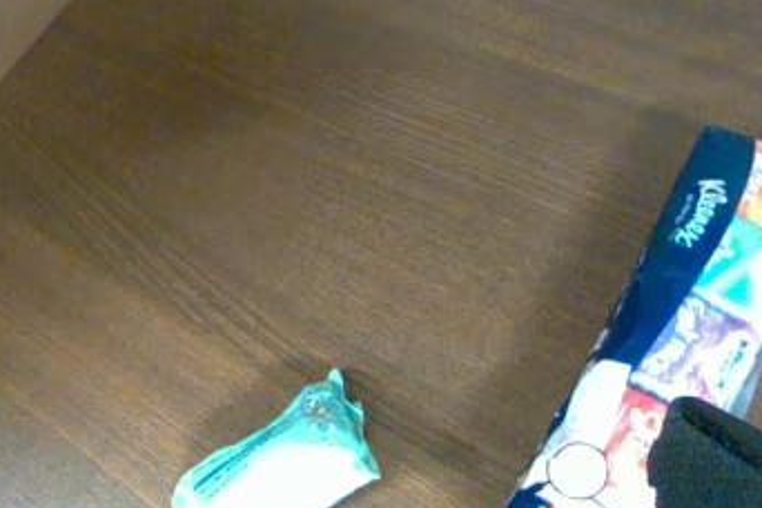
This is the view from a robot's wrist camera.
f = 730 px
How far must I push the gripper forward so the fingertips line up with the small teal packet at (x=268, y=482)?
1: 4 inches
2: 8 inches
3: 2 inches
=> 2
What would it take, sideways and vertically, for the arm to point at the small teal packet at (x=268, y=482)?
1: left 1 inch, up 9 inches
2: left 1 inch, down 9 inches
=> 2
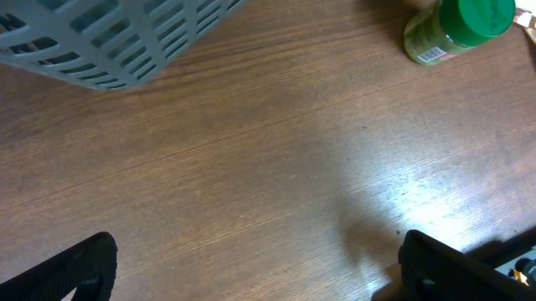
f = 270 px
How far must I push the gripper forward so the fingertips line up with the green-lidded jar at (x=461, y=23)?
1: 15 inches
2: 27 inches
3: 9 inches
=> 3
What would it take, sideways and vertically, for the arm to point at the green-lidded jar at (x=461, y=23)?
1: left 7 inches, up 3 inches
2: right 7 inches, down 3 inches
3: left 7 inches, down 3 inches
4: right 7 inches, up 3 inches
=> 4
